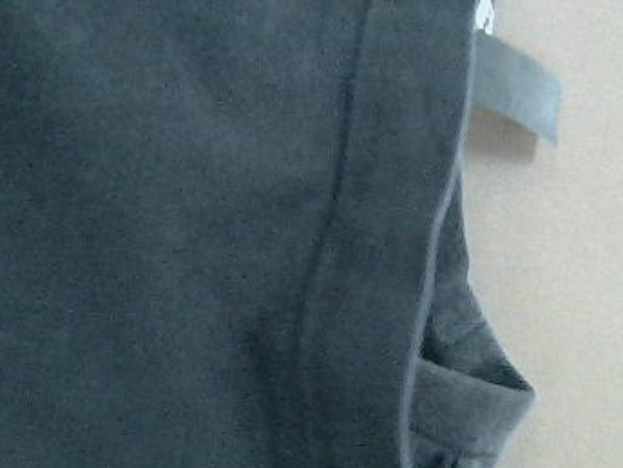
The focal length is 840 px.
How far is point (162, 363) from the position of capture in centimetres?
15.4

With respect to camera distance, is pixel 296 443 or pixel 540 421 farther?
pixel 540 421

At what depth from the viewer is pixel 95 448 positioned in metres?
0.15

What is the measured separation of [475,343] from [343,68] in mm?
63

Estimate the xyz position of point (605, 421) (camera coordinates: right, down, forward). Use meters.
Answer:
(0.073, 0.047, 0.207)

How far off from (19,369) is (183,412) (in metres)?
0.03

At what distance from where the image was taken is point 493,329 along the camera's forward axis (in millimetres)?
195

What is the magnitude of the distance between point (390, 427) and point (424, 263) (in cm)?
3.2

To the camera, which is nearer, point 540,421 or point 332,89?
point 332,89

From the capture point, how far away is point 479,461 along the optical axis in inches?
7.00

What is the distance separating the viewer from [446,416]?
6.70 inches

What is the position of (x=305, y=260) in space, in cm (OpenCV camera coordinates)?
(-0.1, 0.5, 16.5)

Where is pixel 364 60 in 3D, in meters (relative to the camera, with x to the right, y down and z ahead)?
(0.011, -0.034, 0.170)

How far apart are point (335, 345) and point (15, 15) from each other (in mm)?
83

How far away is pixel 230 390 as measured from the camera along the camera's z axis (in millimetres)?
159

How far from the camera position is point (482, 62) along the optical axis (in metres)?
0.19

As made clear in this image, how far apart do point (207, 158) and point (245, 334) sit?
34 millimetres

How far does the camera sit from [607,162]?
0.21 meters

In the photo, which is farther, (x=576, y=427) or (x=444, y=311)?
(x=576, y=427)

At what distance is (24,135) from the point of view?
14.8cm

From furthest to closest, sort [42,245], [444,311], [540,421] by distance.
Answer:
1. [540,421]
2. [444,311]
3. [42,245]

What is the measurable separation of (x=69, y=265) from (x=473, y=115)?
0.10 metres

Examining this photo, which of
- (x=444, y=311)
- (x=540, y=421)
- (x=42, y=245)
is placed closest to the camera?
(x=42, y=245)
